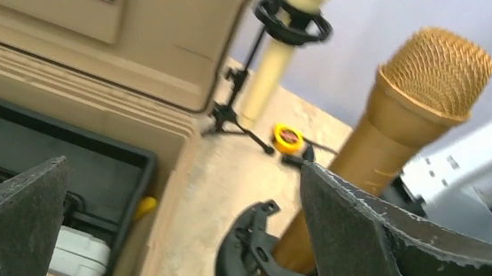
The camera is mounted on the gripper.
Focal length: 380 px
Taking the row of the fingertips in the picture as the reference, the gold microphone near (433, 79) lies above it.
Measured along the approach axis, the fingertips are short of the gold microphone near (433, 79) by 55 millimeters.
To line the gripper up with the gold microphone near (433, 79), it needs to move 122 millimeters right.
